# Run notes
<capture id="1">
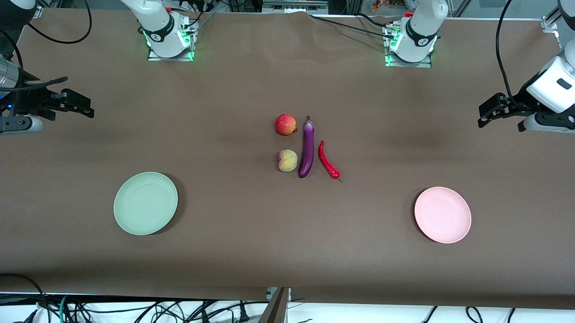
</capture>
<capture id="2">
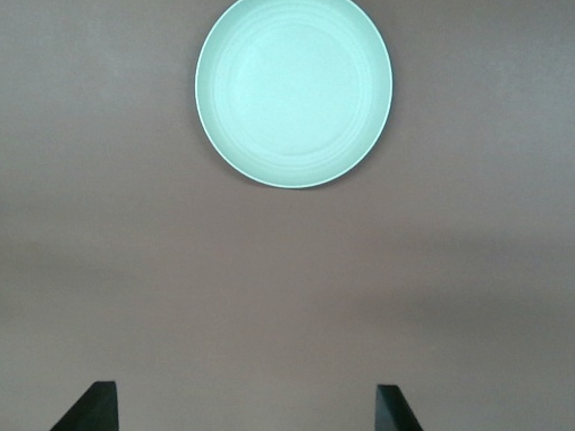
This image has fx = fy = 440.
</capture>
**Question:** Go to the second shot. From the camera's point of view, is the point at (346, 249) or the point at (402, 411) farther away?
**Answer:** point at (346, 249)

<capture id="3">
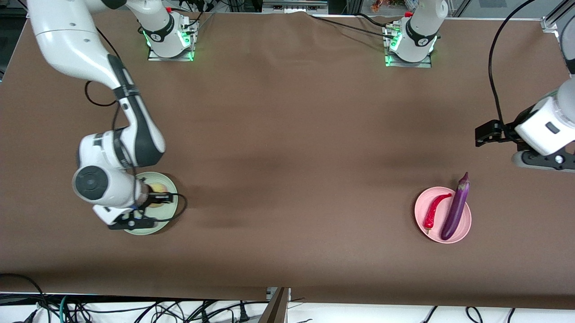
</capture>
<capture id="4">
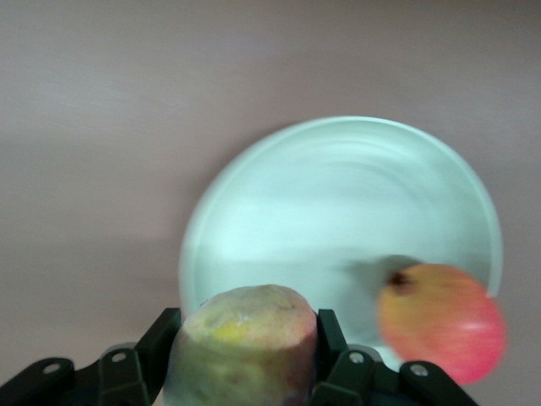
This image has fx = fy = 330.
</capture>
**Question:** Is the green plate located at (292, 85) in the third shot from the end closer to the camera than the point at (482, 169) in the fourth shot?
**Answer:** nope

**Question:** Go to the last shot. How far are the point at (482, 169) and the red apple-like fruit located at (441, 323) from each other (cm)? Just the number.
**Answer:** 12.5

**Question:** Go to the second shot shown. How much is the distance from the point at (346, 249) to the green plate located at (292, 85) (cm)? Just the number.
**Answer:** 21.5

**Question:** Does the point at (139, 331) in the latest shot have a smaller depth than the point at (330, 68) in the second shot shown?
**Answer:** yep

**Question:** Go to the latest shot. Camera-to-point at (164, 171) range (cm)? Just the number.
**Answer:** 23.7

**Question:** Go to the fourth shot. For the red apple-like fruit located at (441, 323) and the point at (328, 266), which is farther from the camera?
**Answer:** point at (328, 266)

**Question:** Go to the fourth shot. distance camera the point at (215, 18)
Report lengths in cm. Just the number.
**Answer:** 22.0

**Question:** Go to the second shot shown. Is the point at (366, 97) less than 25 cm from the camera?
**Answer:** nope

